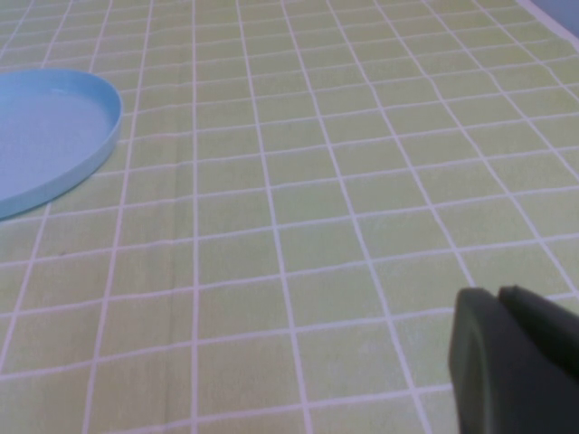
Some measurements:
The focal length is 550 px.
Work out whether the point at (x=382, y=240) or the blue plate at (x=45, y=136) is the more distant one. The blue plate at (x=45, y=136)
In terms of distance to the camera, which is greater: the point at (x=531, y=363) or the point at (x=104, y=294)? The point at (x=104, y=294)
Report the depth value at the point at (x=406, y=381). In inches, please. 10 in
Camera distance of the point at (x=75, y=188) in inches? 15 in
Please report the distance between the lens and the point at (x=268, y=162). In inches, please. 15 in
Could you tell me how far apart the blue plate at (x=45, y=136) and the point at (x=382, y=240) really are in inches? 11 in
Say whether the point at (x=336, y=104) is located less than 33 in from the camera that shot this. Yes
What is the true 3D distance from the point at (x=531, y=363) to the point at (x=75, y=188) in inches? 14 in
